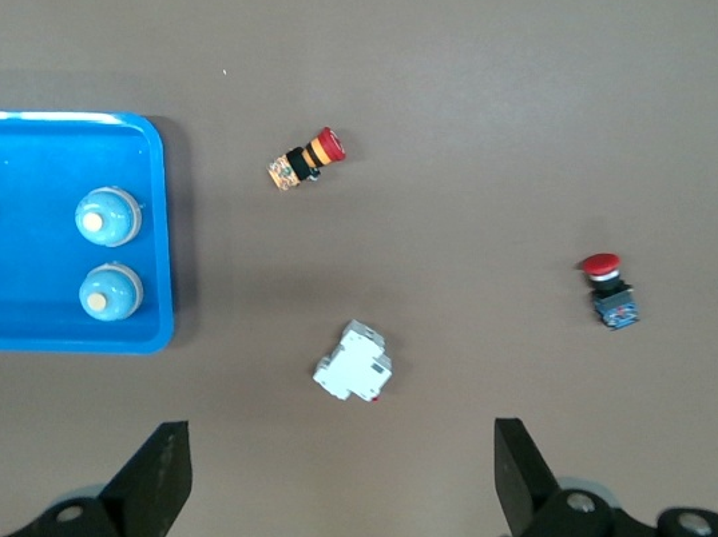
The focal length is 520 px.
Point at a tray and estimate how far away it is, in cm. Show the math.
Pixel: (30, 162)
Edge pixels: (59, 112), (59, 350)
Size in pixels = 350 − 112 = 238 px
Physical size ≈ 26.2 cm
Distance = focal length × physical size ÷ size in pixels = 520 × 26.2 ÷ 238 = 57.2 cm
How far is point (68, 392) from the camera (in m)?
0.623
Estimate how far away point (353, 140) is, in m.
0.552
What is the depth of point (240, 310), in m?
0.595
